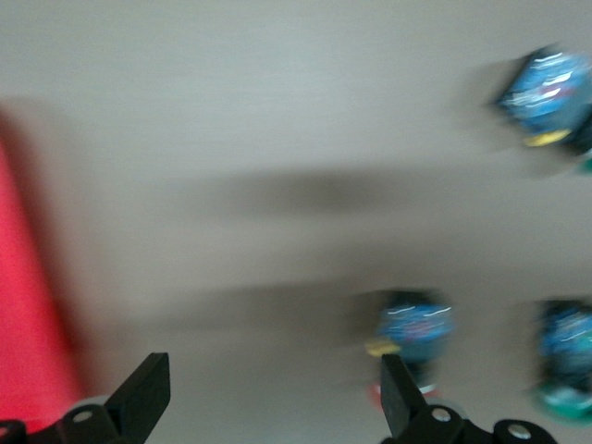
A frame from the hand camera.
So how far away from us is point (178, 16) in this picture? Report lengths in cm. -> 21 cm
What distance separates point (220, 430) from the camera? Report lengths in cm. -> 30 cm
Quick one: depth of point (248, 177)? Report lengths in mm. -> 240 mm
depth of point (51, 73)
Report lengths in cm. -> 22 cm
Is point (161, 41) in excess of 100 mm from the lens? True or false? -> True
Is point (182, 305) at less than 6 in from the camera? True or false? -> False
